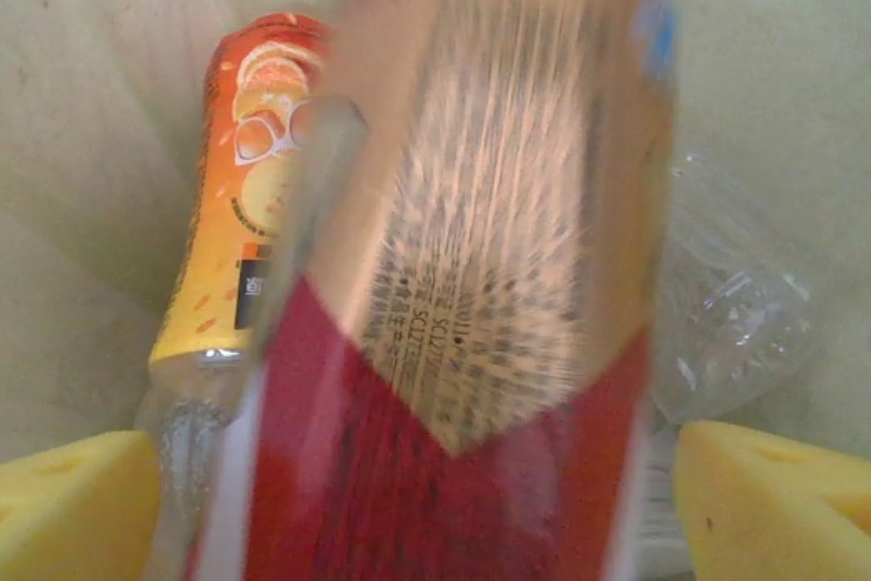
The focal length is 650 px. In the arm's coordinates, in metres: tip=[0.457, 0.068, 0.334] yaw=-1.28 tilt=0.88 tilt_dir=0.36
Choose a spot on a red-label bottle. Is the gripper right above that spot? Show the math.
Red-label bottle: at (490, 245)
Where the gripper would land: (416, 458)
Gap right in the image ~ 0.011 m
Gap up in the image ~ 0.028 m
Image right, in the arm's axes = (cos(yaw), sin(yaw)) = (cos(-1.28), sin(-1.28)) = (0.287, -0.958)
Image up, in the arm's axes = (-sin(yaw), cos(yaw)) = (0.958, 0.287)
Move = gap right * image right + gap up * image up = 0.011 * (0.287, -0.958) + 0.028 * (0.958, 0.287) = (0.030, -0.003) m
Target = tip + move = (0.457, 0.068) + (0.030, -0.003) = (0.487, 0.065) m
Length of the move = sqrt(0.030**2 + (-0.003)**2) = 0.030 m
Lined up (within 0.02 m)? 0.030 >= 0.02, so no
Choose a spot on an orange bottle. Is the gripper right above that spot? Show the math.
Orange bottle: at (232, 195)
Where the gripper would land: (416, 458)
Gap right in the image ~ -0.057 m
Gap up in the image ~ 0.078 m
Image right, in the arm's axes = (cos(yaw), sin(yaw)) = (cos(-1.28), sin(-1.28)) = (0.287, -0.958)
Image up, in the arm's axes = (-sin(yaw), cos(yaw)) = (0.958, 0.287)
Move = gap right * image right + gap up * image up = -0.057 * (0.287, -0.958) + 0.078 * (0.958, 0.287) = (0.058, 0.077) m
Target = tip + move = (0.457, 0.068) + (0.058, 0.077) = (0.515, 0.145) m
Length of the move = sqrt(0.058**2 + 0.077**2) = 0.096 m
Lined up (within 0.02 m)? 0.096 >= 0.02, so no
